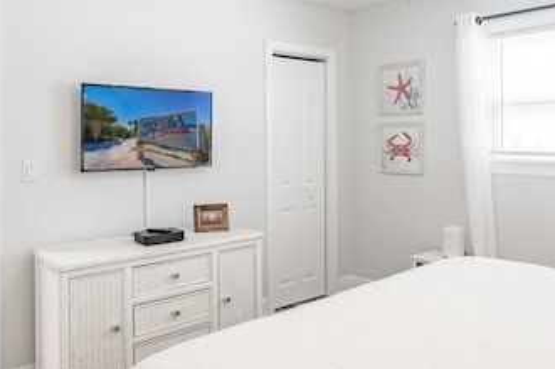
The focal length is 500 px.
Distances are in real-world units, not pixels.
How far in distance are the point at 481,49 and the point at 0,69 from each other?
303cm

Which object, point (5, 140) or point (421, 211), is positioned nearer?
point (5, 140)

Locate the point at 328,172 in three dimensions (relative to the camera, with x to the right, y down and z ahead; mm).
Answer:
(431, -114, 4317)

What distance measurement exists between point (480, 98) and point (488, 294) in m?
1.77

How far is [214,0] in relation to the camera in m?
3.43

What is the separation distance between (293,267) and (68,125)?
215 centimetres

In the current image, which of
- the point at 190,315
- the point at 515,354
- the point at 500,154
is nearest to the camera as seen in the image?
the point at 515,354

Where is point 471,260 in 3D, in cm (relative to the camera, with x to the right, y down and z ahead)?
(95, 36, 257)

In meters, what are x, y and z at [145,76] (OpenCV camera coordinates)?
(-0.86, -0.70, 3.12)

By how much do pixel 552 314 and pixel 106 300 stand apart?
198 centimetres

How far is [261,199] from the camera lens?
3848 millimetres

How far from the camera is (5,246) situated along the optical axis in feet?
8.69

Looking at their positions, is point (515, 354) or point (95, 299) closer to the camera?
point (515, 354)

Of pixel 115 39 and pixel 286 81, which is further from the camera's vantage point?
pixel 286 81

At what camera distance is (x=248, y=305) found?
321cm

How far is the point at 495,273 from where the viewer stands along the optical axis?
2334mm

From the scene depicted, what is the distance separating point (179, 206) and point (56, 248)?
86cm

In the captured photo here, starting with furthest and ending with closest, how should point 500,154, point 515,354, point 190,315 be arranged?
1. point 500,154
2. point 190,315
3. point 515,354

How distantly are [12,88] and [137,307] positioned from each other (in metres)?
1.37

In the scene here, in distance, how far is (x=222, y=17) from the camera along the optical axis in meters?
3.48

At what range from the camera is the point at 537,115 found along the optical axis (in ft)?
10.9

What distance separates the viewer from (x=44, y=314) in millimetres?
2629

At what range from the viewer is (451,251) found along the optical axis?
11.7ft
